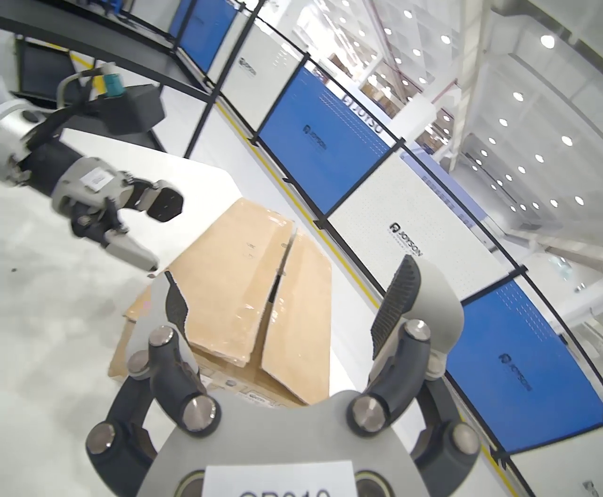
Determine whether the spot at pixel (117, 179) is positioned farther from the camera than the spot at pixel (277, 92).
no
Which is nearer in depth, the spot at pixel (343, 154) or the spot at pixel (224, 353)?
Should be the spot at pixel (224, 353).
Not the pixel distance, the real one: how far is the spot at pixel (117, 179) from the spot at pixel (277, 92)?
I get 285cm.
